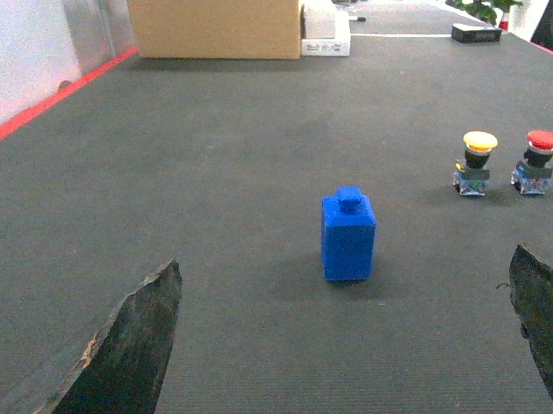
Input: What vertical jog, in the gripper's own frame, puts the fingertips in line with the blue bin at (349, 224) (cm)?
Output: 14.4 centimetres down
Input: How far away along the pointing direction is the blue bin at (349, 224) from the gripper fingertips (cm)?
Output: 21.7 centimetres
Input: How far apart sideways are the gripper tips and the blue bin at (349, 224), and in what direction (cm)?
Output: 2.9 centimetres right
